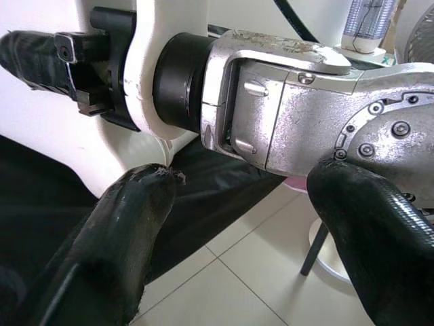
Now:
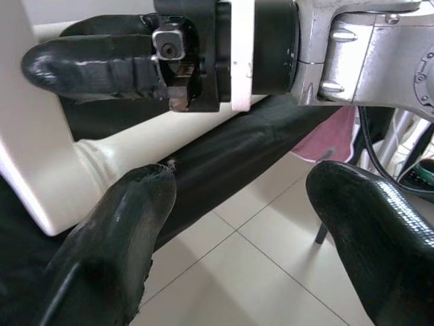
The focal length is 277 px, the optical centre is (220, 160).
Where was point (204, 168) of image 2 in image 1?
[174, 210]
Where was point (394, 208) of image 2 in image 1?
on the gripper
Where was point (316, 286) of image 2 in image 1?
[300, 323]
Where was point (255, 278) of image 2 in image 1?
[236, 312]
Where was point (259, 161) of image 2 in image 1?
[242, 200]
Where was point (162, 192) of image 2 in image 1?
on the gripper
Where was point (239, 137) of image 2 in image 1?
[220, 171]
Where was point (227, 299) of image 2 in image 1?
out of view
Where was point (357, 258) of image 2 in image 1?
on the gripper
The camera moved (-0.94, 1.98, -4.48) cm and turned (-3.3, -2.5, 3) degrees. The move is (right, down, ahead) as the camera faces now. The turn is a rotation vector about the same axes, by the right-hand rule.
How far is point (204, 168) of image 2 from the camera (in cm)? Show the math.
In image 1: (174, 210)
Lens distortion: small
Corrected for the turn = (174, 210) rotated by (3.3, 2.5, -3) degrees = (189, 195)
Disparity in y = 195 - 168 = 27 px
Pixels from centre = 195 - 160 = 35 px
Depth = (focal length × move down - pixels from centre × move ahead) / disparity = (277 × 1.98 - 35 × (-4.48)) / 27 = (548.46 - (-156.8)) / 27 = 705.26 / 27 = 26.1 cm
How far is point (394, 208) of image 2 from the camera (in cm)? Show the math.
In image 1: it moves with the camera, so can't triangulate
Depth by eye ≈ 6.4 cm
